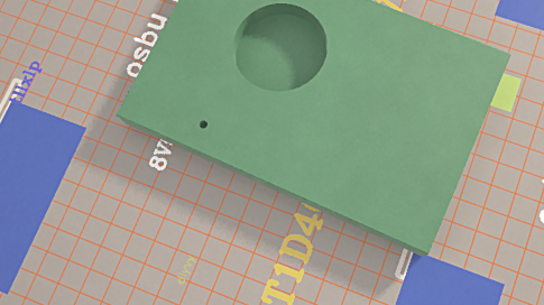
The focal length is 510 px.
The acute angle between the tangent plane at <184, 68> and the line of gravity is 90°.
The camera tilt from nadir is 16°.
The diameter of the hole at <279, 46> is 0.05 m.
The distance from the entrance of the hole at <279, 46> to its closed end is 0.01 m.
